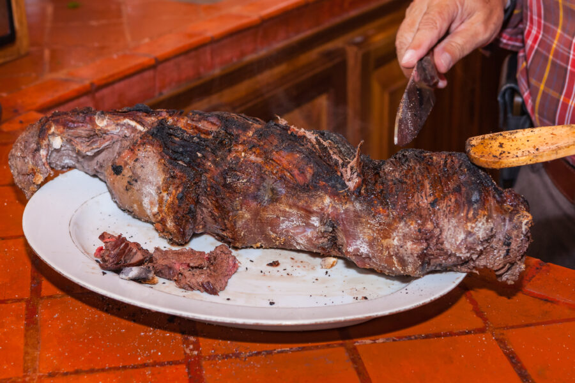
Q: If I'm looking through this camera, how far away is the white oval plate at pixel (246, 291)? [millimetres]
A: From where the picture was taken, the white oval plate at pixel (246, 291) is about 905 millimetres away.
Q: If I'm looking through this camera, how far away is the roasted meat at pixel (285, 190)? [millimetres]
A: From where the picture was taken, the roasted meat at pixel (285, 190) is about 924 millimetres away.
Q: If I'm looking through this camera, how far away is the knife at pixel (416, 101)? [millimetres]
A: From where the picture was taken, the knife at pixel (416, 101) is about 1019 millimetres away.
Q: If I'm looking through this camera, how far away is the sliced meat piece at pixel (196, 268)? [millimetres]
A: From where the picture was taken, the sliced meat piece at pixel (196, 268) is about 918 millimetres away.
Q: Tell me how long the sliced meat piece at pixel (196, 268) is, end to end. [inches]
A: The true length of the sliced meat piece at pixel (196, 268), not its pixel size, is 3.3 inches.
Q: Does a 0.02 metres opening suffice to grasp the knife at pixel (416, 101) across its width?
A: no
